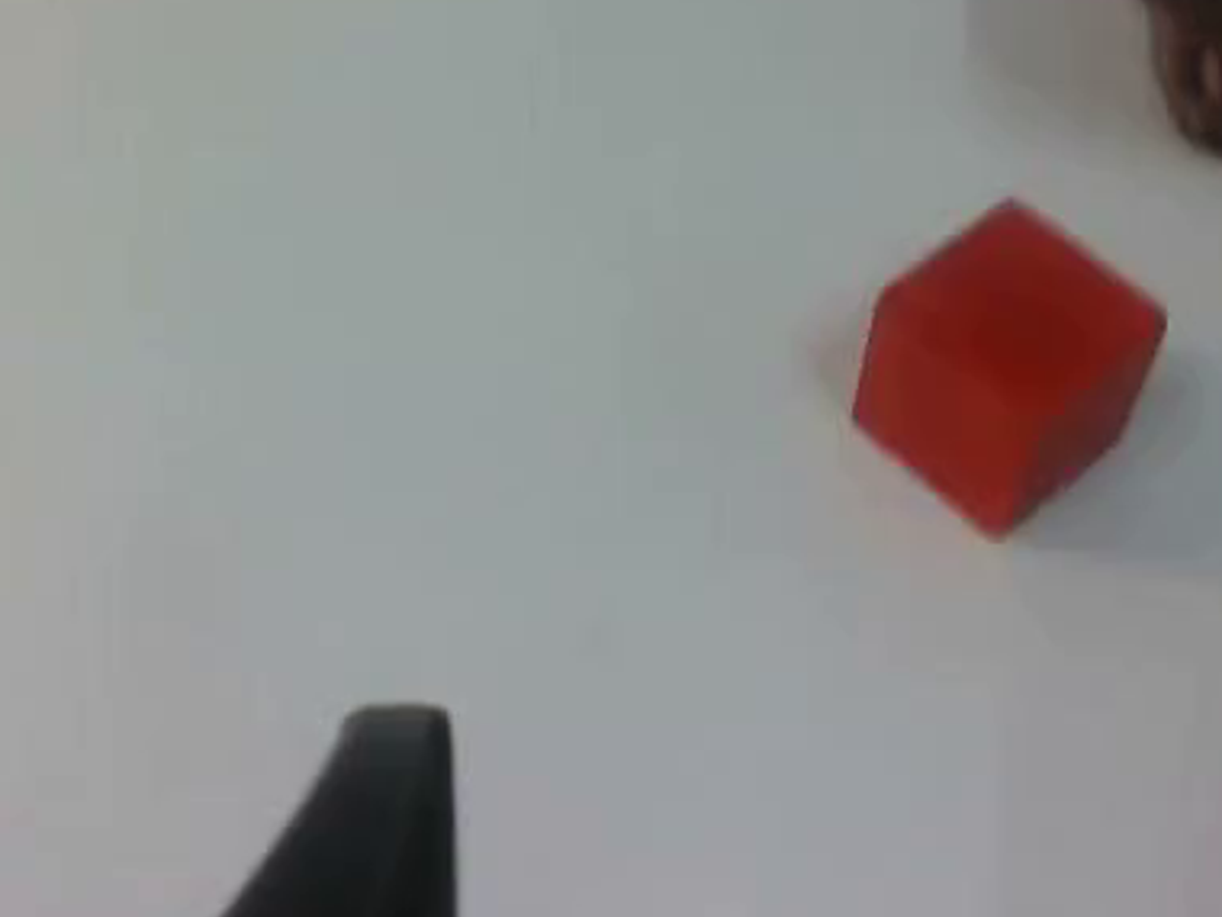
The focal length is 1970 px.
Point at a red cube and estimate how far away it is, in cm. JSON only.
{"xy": [1011, 365], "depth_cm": 45.2}
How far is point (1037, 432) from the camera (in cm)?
44.6
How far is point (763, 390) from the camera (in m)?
0.504
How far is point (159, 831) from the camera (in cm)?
42.3
